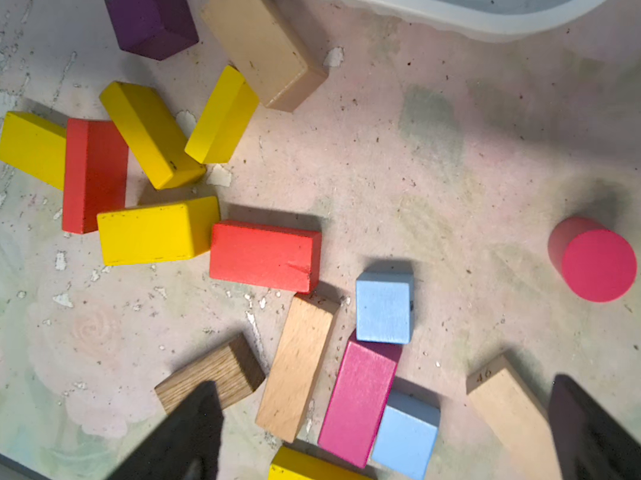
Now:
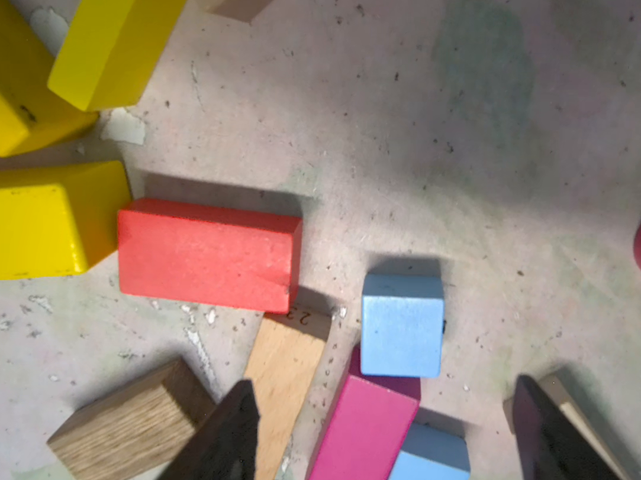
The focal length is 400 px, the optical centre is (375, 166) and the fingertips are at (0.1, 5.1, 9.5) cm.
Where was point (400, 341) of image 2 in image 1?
[381, 314]
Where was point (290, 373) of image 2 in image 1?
[310, 338]
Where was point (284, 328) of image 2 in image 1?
[306, 304]
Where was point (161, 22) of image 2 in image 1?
[245, 114]
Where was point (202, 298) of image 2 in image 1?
[256, 282]
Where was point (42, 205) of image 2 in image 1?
[175, 216]
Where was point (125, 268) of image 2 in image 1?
[213, 261]
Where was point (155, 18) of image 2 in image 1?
[241, 113]
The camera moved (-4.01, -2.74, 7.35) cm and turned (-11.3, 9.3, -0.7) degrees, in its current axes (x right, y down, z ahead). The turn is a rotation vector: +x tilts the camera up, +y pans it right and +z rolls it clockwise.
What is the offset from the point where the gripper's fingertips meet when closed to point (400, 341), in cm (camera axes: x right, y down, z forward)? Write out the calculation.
Same point in image 1: (381, 314)
Lens distortion: small
Corrected for the turn = (381, 314) rotated by (11.3, -9.3, 0.7) degrees = (316, 230)
Parallax in y = 230 - 341 = -111 px
Pixels from centre = 230 - 166 = 64 px
Depth = (focal length · move down - pixels from centre · move ahead) / parallax = (400 · (-2.74) - 64 · 7.35) / (-111) = (-1096 - 470.4) / (-111) = -1566.4 / (-111) = 14.1 cm
Right of the camera ≈ 0.9 cm
Down from the camera ≈ 5.8 cm
From the fingertips = (right, down, depth) - fingertips = (0.9, 5.8, 14.1) - (0.1, 5.1, 9.5) = (0.8, 0.7, 4.6) cm
Would the fingertips close on that exact spot? no
